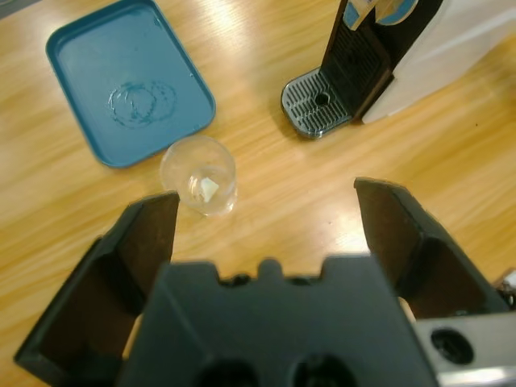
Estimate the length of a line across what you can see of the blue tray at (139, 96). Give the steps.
Actual span ≈ 17.0 cm
Edge pixels: (72, 108), (184, 52)
Apparent span = √((184 − 72)² + (108 − 52)²) = 125 px
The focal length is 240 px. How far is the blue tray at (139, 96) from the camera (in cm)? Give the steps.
Distance = focal length × actual span ÷ apparent span = 240 × 17.0 ÷ 125 = 32.6 cm
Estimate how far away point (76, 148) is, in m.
0.312
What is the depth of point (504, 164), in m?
0.344
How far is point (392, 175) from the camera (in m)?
0.332
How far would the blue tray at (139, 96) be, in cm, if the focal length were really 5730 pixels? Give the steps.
Distance = focal length × actual span ÷ apparent span = 5730 × 17.0 ÷ 125 = 779.3 cm
